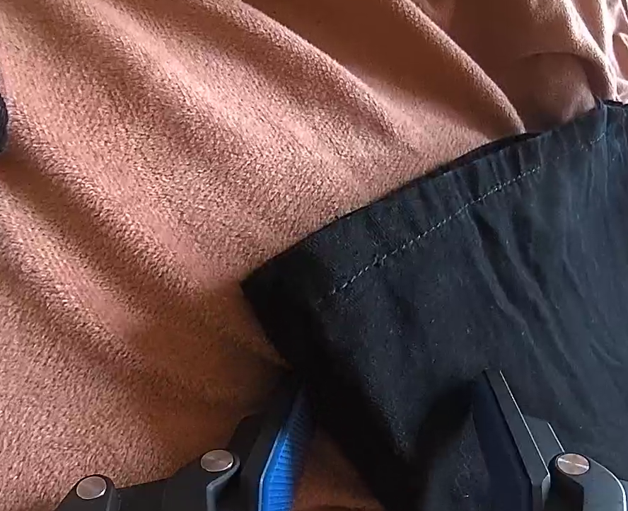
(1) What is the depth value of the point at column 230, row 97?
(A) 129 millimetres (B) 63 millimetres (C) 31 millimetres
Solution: (A)
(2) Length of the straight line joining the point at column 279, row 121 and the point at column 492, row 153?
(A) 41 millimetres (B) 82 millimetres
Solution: (B)
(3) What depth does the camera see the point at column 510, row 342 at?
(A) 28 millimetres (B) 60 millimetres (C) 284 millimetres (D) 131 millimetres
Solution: (D)
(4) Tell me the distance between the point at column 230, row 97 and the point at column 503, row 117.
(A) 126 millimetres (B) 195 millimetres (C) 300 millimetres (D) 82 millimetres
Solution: (A)
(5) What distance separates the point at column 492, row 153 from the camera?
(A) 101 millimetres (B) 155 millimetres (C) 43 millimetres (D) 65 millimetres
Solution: (B)
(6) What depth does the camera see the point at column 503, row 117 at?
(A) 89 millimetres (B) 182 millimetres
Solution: (B)
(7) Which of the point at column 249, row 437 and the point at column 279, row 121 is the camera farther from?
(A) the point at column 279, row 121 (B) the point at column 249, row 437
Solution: (A)
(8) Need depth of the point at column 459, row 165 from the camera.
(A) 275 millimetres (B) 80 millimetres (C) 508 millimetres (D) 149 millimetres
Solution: (D)
